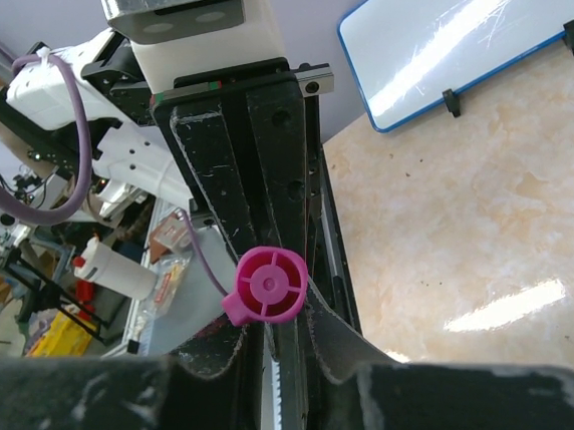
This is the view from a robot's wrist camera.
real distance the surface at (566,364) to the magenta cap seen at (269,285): 353 millimetres
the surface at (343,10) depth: 647 millimetres
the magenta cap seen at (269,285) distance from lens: 91 millimetres
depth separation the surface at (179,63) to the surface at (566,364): 166 millimetres
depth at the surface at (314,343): 88 millimetres
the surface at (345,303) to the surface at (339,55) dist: 438 millimetres
